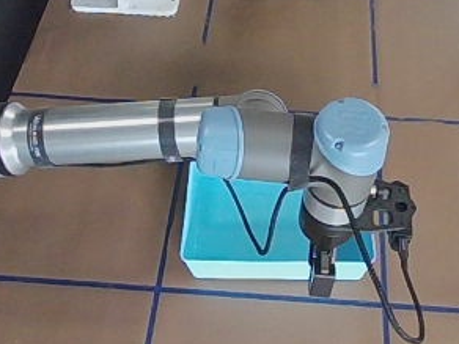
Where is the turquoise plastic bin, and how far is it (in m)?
(233, 230), 1.073 m
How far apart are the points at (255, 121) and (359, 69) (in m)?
0.767
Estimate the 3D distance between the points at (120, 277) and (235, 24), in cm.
65.7
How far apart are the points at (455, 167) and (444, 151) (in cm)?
4.0
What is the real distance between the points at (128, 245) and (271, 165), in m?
0.575
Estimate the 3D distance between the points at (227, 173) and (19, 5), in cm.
114.7
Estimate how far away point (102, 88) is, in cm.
128.1
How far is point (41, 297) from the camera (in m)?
1.015
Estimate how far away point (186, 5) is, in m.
1.437
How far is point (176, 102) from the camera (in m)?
0.727
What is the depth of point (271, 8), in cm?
143.1
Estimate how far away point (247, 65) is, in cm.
132.1
